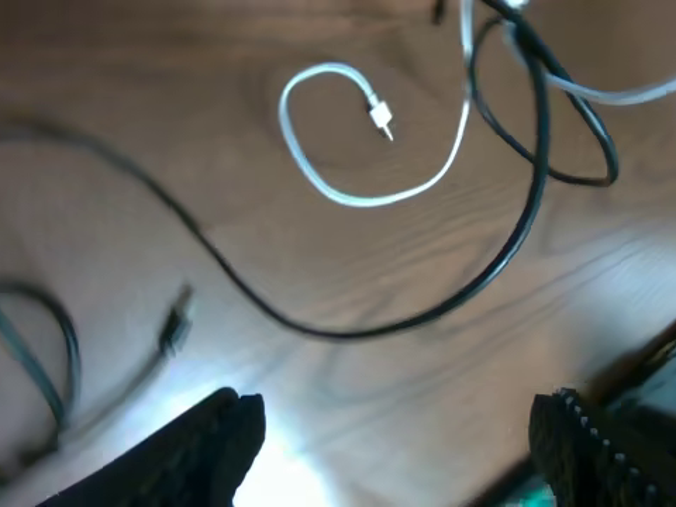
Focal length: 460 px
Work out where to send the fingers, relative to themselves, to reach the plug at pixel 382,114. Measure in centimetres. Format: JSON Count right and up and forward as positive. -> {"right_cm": -1.2, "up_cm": 1.7, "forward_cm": 27.2}
